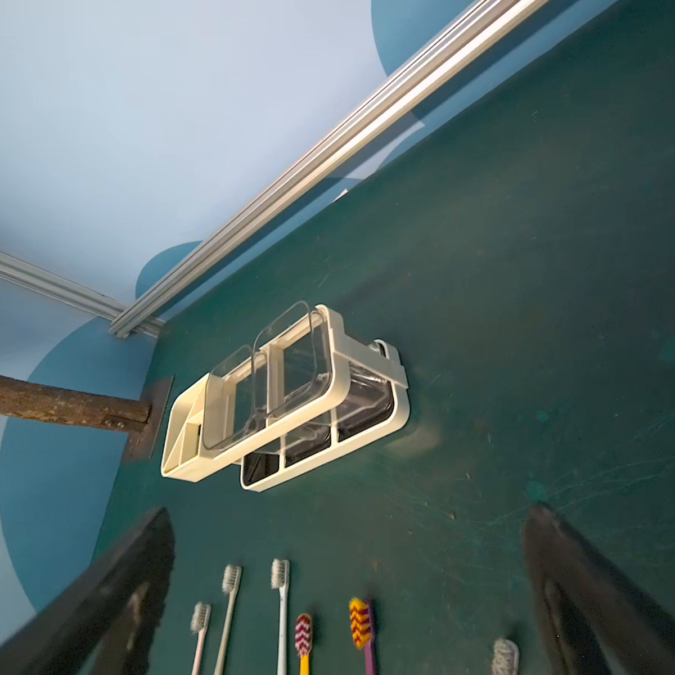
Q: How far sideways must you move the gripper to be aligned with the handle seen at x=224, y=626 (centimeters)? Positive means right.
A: -12.1
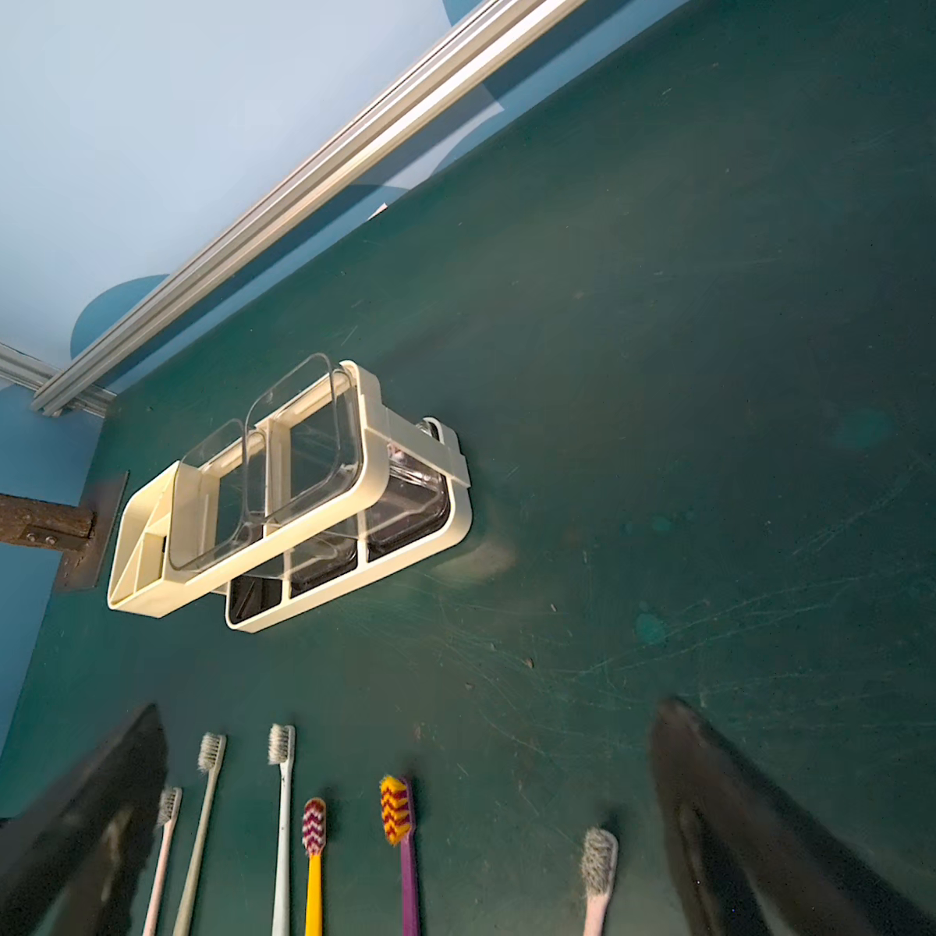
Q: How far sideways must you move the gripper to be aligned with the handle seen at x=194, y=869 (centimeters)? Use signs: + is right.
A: -14.4
